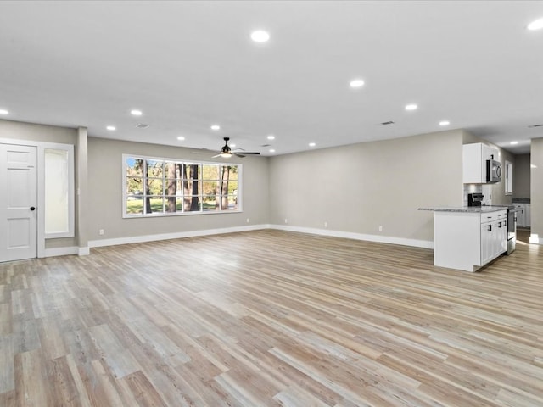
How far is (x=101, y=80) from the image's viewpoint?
11.8ft

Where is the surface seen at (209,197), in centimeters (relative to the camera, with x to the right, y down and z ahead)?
(-206, -18, 966)

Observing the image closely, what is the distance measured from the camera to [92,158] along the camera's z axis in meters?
7.12

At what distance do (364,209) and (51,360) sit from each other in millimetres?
7289

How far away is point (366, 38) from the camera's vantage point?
8.66 feet

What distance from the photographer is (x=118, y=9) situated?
2199 millimetres

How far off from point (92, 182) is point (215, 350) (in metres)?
6.40

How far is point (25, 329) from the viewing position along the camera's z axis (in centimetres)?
276

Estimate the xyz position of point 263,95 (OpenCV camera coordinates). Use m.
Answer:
(-0.12, -1.55, 4.18)

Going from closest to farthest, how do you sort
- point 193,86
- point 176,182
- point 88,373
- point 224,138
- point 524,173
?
point 88,373 → point 193,86 → point 224,138 → point 176,182 → point 524,173

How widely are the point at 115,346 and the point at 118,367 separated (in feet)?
1.16

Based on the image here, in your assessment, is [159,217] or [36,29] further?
[159,217]

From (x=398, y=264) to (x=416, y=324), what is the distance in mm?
2634

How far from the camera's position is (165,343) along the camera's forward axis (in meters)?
2.46

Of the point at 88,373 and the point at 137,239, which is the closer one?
the point at 88,373

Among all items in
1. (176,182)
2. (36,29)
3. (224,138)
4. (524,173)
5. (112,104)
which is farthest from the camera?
(524,173)

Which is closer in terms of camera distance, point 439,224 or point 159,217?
point 439,224

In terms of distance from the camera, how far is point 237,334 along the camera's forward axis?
263 cm

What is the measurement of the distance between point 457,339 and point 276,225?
331 inches

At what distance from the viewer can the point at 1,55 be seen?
2.95 meters

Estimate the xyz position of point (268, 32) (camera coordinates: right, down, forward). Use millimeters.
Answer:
(-26, -1481, 2527)

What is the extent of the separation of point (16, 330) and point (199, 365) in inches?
77.4

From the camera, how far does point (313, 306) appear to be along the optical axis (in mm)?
3264
